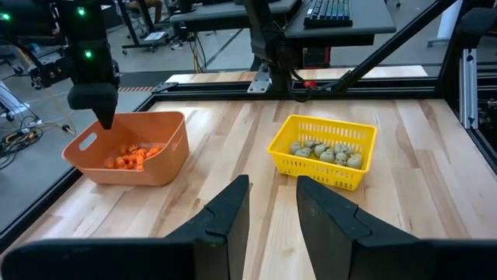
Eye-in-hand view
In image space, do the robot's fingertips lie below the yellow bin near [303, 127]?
Yes.
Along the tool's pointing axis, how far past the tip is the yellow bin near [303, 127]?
In the pointing direction, the distance still to close between the jaws and the yellow bin near [303, 127] is 35.5cm.
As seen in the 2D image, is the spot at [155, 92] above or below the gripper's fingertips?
The spot at [155, 92] appears above the gripper's fingertips in the 2D image.
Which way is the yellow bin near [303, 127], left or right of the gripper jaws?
Compared with the jaws, the yellow bin near [303, 127] is off to the right.
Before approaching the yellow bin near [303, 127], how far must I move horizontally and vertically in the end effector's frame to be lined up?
Aligning the claw with the yellow bin near [303, 127] in the gripper's frame takes 8.6cm to the right and 8.0cm down.
